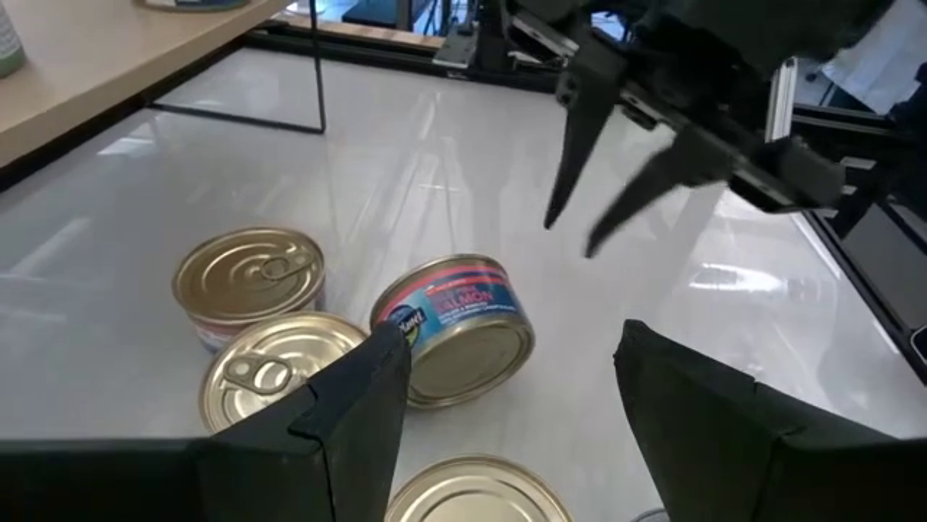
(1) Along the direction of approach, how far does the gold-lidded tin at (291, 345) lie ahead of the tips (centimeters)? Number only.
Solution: 12.1
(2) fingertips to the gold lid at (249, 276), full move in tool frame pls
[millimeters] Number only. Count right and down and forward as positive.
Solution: -143, 47, 168
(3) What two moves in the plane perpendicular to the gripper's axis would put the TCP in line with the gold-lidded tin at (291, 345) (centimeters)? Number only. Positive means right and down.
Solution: -10.4, 6.8
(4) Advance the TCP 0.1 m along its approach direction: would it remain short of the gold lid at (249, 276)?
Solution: yes
